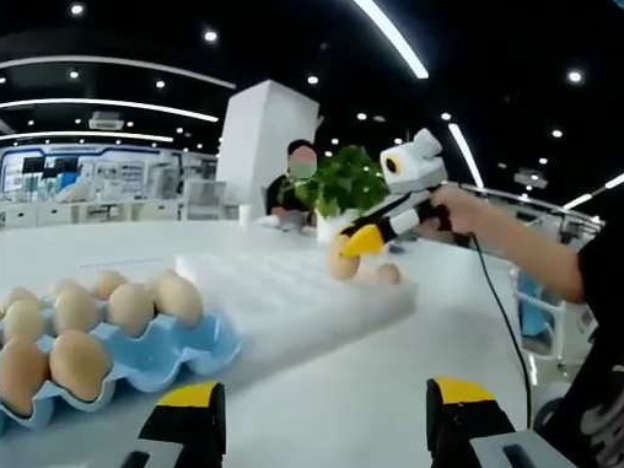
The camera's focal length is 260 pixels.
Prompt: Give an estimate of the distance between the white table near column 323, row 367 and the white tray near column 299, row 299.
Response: 8.4 cm

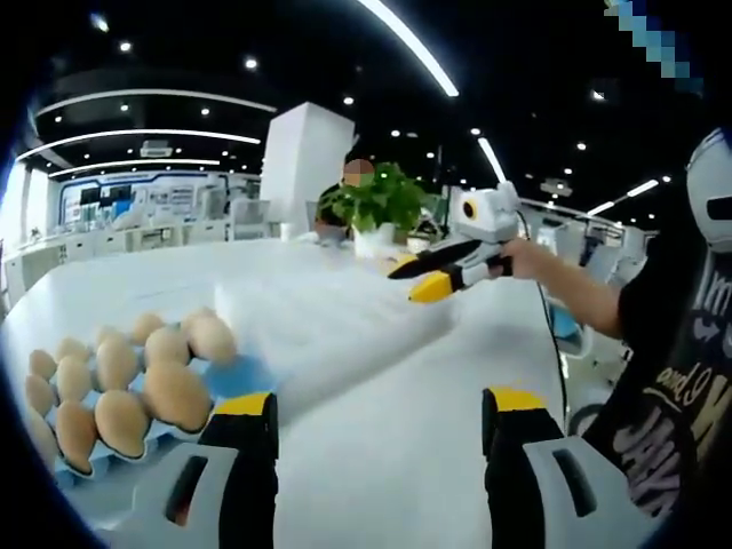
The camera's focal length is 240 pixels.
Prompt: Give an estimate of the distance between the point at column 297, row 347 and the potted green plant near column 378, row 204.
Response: 61.5 cm

